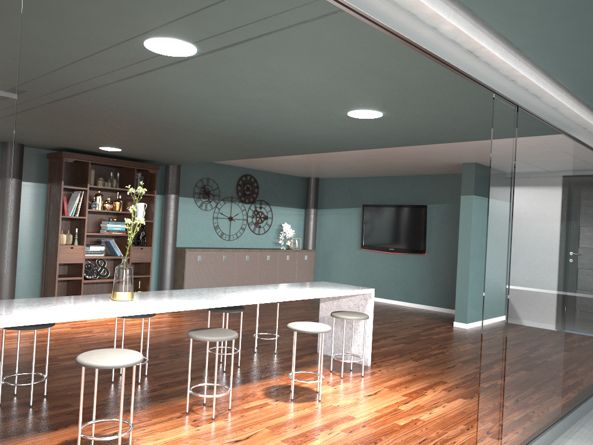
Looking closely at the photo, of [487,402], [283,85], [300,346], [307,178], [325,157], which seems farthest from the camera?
[307,178]

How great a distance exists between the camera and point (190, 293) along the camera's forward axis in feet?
12.1

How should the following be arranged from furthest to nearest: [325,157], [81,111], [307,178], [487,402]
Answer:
[307,178] → [325,157] → [81,111] → [487,402]

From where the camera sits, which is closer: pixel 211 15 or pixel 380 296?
pixel 211 15

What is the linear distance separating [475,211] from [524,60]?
189 inches

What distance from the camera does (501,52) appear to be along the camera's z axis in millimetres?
2174

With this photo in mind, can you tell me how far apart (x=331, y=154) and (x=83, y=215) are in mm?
3287

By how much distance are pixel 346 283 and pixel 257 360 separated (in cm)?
513

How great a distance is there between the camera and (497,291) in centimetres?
248

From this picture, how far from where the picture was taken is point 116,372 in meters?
4.04

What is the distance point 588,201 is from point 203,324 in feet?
14.0

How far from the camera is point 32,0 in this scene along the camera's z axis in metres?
1.99

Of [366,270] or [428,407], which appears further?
[366,270]

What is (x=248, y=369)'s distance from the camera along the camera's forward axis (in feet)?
14.1

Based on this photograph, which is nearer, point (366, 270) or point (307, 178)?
point (366, 270)

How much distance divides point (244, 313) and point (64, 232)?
2.59 meters

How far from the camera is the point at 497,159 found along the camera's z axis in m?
2.43

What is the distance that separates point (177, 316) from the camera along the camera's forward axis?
21.6 feet

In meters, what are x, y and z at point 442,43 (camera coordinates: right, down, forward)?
(0.55, -0.68, 1.94)

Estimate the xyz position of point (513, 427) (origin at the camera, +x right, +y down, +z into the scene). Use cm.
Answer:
(112, 106, 266)

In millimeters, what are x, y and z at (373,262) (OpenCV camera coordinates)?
(1374, 711, 9199)

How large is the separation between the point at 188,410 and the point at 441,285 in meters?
5.83

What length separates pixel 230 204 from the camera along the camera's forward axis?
8.76 meters
